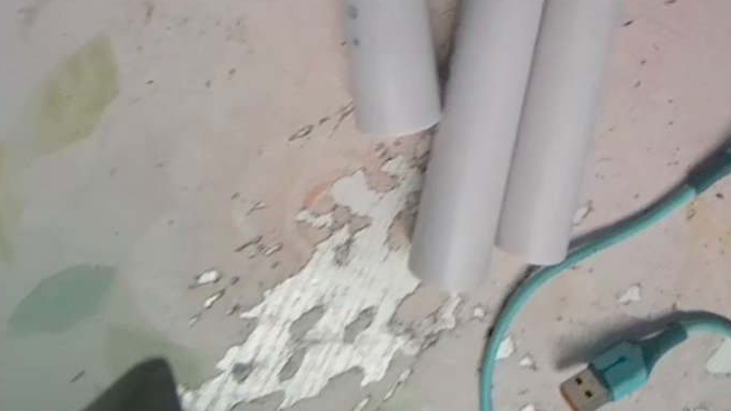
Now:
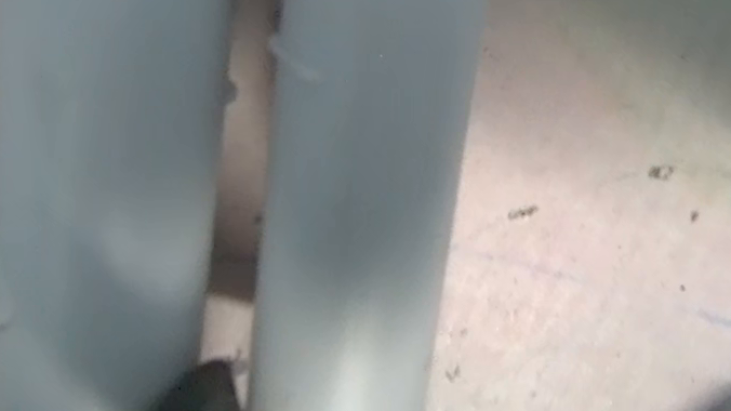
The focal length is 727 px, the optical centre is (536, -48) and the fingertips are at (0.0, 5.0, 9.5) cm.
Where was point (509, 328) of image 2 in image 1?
[661, 62]
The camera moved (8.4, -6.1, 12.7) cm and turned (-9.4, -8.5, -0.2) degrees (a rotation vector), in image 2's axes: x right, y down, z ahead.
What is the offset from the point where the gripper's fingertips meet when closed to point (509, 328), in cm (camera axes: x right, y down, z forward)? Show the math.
Same point in image 1: (661, 62)
Lens distortion: small
With the camera's turn undone = (661, 62) rotated by (9.4, 8.5, 0.2) degrees = (774, -56)
Parallax in y = -56 - 328 = -384 px
Pixels from centre = -56 - (-48) = -8 px
Depth = (focal length * move down - pixels from centre * move ahead) / parallax = (727 * (-6.1) - (-8) * 12.7) / (-384) = (-4434.7 - (-101.6)) / (-384) = -4333.1 / (-384) = 11.3 cm
Right of the camera ~ -0.4 cm
Down from the camera ~ 5.4 cm
From the fingertips = (right, down, depth) - fingertips = (-0.4, 5.4, 11.3) - (0.0, 5.0, 9.5) = (-0.4, 0.4, 1.8) cm
If I closed now, would that point be between the fingertips? maybe
